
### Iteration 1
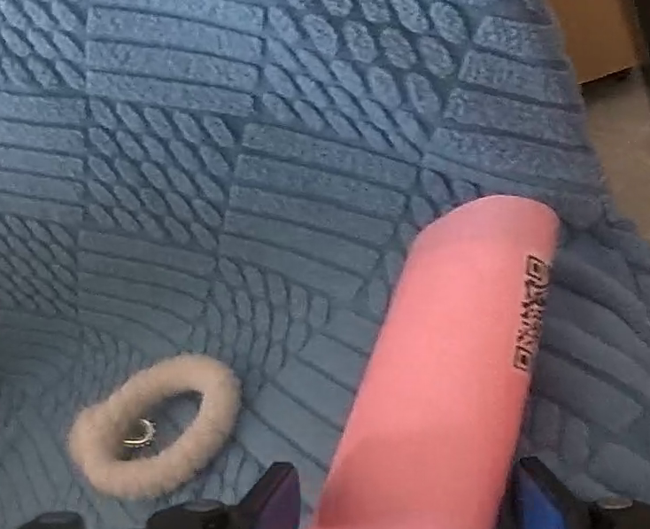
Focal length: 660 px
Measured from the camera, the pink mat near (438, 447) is 13.0 centimetres away.
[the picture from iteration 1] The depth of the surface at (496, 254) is 15.5 centimetres.

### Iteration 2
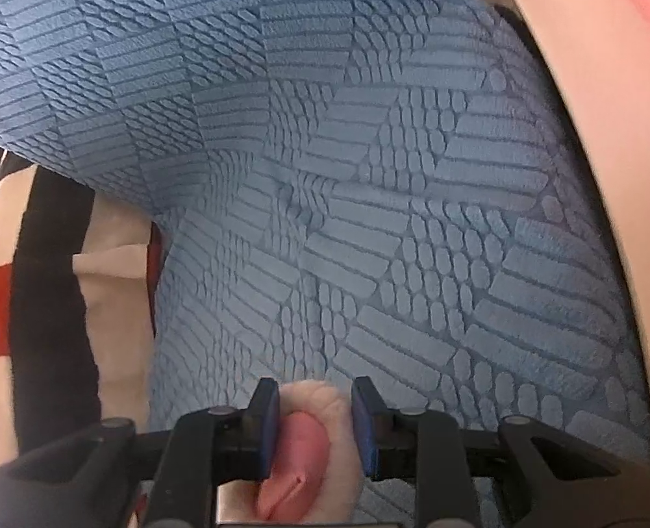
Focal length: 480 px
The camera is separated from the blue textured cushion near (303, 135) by 28.7 centimetres.
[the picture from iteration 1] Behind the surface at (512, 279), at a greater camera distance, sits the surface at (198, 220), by 7.2 centimetres.
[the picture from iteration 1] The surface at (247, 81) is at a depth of 19.2 centimetres.

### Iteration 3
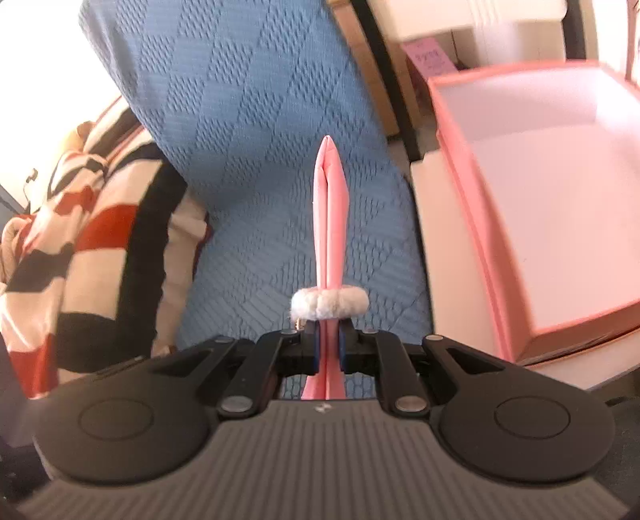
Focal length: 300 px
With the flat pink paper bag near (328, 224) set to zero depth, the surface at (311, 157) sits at 29.1 centimetres.
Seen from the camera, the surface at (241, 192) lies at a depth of 48.9 centimetres.
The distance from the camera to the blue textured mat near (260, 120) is 38.4 centimetres.

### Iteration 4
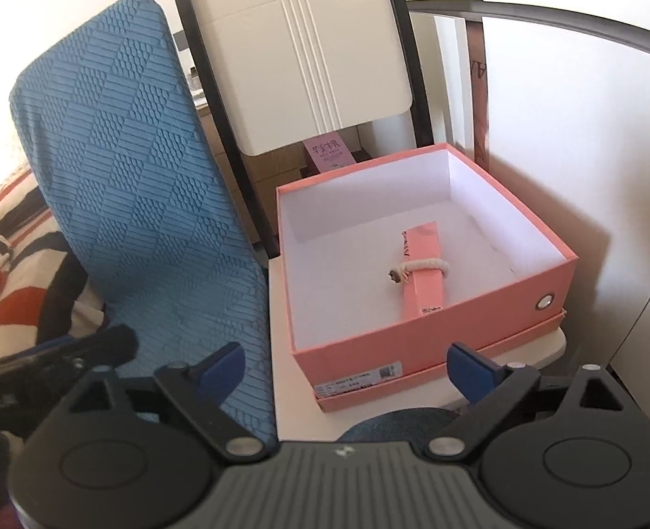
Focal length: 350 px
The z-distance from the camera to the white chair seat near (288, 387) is 40.0 centimetres.
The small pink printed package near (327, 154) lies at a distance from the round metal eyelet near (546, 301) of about 110.8 centimetres.
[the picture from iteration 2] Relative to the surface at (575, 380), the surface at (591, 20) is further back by 3.2 centimetres.
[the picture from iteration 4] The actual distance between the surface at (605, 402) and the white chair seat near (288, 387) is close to 37.5 centimetres.
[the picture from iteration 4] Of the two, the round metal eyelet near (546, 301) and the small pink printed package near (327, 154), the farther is the small pink printed package.
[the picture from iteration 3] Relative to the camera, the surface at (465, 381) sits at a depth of 6.2 centimetres.
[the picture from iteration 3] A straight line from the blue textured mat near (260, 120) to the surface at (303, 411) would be 40.7 centimetres long.
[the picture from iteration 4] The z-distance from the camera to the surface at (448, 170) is 54.4 centimetres.
